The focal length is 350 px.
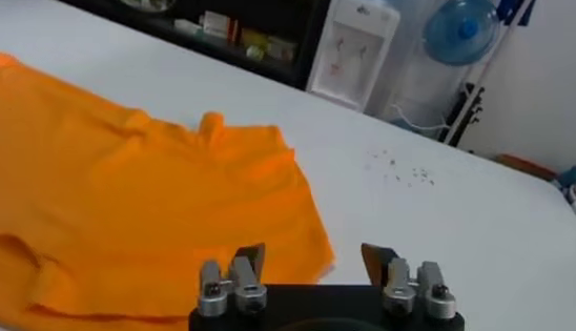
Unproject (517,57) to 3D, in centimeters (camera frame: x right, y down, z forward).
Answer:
(114.7, -54.0, 167.8)

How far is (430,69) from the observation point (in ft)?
6.01

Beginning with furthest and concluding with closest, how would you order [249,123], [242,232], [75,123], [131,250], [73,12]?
[73,12]
[249,123]
[75,123]
[242,232]
[131,250]

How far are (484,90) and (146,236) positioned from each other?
1843 millimetres

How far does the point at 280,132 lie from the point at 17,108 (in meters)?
0.34

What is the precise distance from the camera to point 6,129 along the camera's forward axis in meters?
0.40

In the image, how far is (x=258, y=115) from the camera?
0.58 m

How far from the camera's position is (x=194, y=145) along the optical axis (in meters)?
0.47

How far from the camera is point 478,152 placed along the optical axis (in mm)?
1974

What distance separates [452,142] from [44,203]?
187.6cm

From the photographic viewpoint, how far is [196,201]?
0.39m

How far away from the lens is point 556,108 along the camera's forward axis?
1.75 meters

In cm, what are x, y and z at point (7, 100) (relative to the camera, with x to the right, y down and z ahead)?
(-35.8, -8.3, 44.9)

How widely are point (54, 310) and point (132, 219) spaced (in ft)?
0.34

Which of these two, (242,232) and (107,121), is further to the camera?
(107,121)

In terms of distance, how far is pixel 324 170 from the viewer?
0.50m

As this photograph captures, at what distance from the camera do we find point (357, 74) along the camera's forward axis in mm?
1593

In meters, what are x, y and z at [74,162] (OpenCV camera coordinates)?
(-0.238, -0.003, 0.388)

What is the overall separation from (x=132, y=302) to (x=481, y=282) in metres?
0.37

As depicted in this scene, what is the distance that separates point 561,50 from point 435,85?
58.0cm

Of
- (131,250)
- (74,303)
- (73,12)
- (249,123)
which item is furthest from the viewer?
(73,12)

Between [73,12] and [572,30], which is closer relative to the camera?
[73,12]

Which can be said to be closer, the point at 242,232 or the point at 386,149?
the point at 242,232
